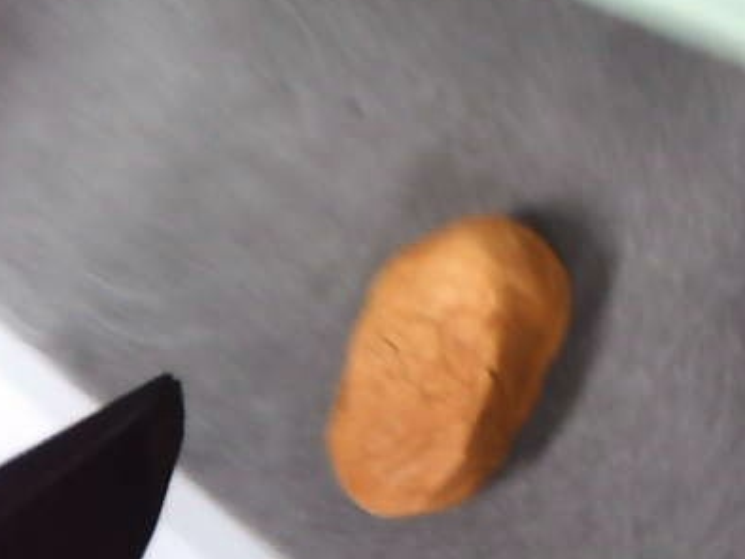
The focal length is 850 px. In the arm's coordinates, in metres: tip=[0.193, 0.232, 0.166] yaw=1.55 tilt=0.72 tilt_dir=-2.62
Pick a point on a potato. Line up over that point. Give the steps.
Potato: at (458, 331)
Where the gripper would land: (674, 401)
Offset right in the picture ≈ -0.048 m
Offset up in the picture ≈ 0.018 m
Picture right, in the arm's axes = (cos(yaw), sin(yaw)) = (cos(1.55), sin(1.55)) = (0.021, 1.000)
Picture up, in the arm's axes = (-sin(yaw), cos(yaw)) = (-1.000, 0.021)
Move = offset right × picture right + offset up × picture up = -0.048 × (0.021, 1.000) + 0.018 × (-1.000, 0.021) = (-0.019, -0.048) m
Target = tip + move = (0.193, 0.232) + (-0.019, -0.048) = (0.174, 0.184) m
Length of the move = √((-0.019)² + (-0.048)²) = 0.052 m
Lined up to begin with (within 0.02 m)? 0.052 ≥ 0.02, so no
